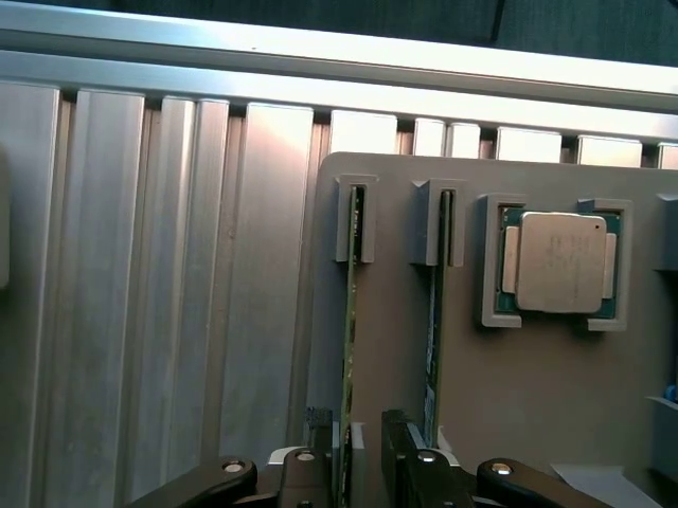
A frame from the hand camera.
**Question:** Give me the depth of the spot at pixel (112, 413).
A) 11 cm B) 20 cm C) 6 cm
**Answer:** B)

**Question:** Give me the range from the camera to the spot at pixel (243, 386).
A) 20 cm B) 11 cm C) 37 cm
**Answer:** A)

**Question:** Find the distance between the spot at pixel (404, 363) and the camera.
A) 90 cm B) 19 cm C) 42 cm D) 9 cm
**Answer:** B)

**Question:** What's the depth of the spot at pixel (255, 170) in this frame?
A) 33 cm B) 20 cm C) 12 cm
**Answer:** B)

**Question:** distance from camera to the spot at pixel (266, 174)?
A) 20 cm B) 30 cm
**Answer:** A)

**Question:** What's the as-the-crow-flies distance from the spot at pixel (266, 174) to the spot at pixel (112, 413)?
A) 7 cm B) 14 cm C) 5 cm D) 9 cm
**Answer:** B)

